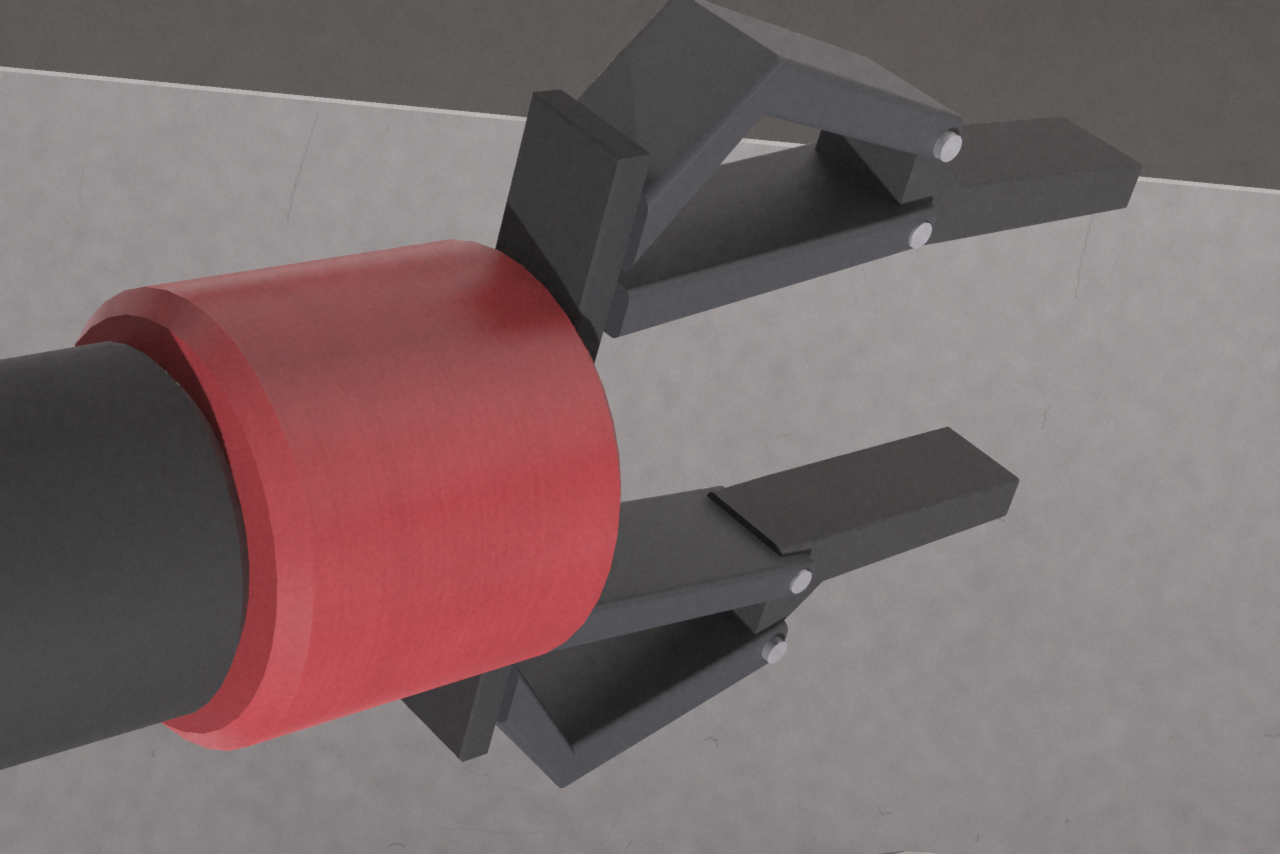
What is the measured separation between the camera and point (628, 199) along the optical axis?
0.316 metres

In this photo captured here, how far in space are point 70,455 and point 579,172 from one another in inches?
3.22

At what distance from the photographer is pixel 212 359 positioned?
11.37 inches

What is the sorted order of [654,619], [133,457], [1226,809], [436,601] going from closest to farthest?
[133,457] → [436,601] → [654,619] → [1226,809]

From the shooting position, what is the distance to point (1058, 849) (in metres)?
0.648

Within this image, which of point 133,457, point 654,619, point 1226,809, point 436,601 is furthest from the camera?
point 1226,809

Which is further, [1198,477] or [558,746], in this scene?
[1198,477]

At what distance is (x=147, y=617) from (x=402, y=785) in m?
0.382

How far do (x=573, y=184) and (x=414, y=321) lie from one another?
3.1cm

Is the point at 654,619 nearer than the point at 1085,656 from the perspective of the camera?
Yes

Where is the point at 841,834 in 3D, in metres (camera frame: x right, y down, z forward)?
(0.056, 0.113, 0.649)

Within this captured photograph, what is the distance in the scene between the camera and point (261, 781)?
0.652 meters

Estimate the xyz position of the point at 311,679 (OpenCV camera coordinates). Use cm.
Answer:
(-4.1, 3.2, 29.3)

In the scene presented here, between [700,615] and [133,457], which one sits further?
[700,615]

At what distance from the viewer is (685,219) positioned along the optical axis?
0.344m

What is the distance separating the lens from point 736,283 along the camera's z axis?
1.108 feet

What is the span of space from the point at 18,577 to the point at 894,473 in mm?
196

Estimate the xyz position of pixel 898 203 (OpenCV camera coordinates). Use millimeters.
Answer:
(40, -34, 360)

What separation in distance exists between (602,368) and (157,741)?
0.536 feet

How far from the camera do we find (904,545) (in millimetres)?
418

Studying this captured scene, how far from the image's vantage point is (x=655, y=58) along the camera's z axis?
327 millimetres

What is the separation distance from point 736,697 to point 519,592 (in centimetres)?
35.2

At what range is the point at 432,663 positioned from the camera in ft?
1.016
